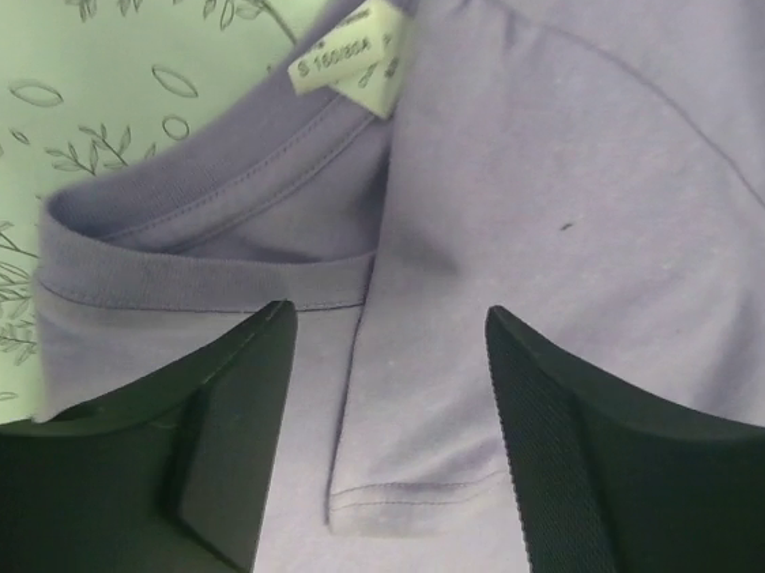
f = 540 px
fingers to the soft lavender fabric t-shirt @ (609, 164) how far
Estimated at 8.4 cm.
